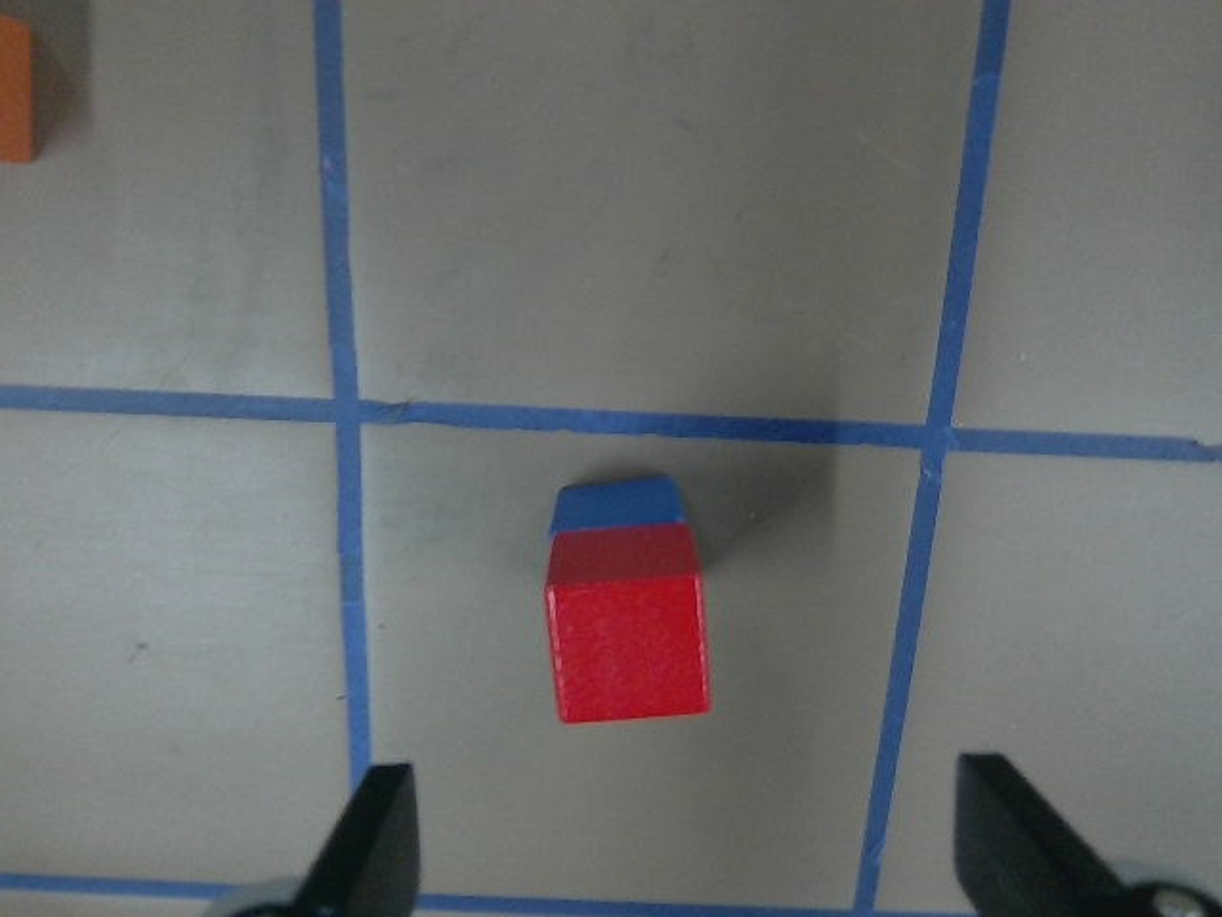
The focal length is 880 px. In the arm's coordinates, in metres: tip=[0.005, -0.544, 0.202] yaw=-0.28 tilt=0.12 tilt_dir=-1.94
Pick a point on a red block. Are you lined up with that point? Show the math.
Red block: at (631, 646)
Where the gripper would land: (658, 564)
Gap right in the image ~ -0.009 m
Gap up in the image ~ -0.024 m
Image right, in the arm's axes = (cos(yaw), sin(yaw)) = (cos(-0.28), sin(-0.28)) = (0.961, -0.276)
Image up, in the arm's axes = (-sin(yaw), cos(yaw)) = (0.276, 0.961)
Move = gap right * image right + gap up * image up = -0.009 * (0.961, -0.276) + (-0.024) * (0.276, 0.961) = (-0.015, -0.021) m
New position = tip + move = (0.005, -0.544) + (-0.015, -0.021) = (-0.010, -0.565) m
Distance to move = sqrt((-0.015)**2 + (-0.021)**2) = 0.026 m
Lined up (within 0.02 m)? 0.026 >= 0.02, so no
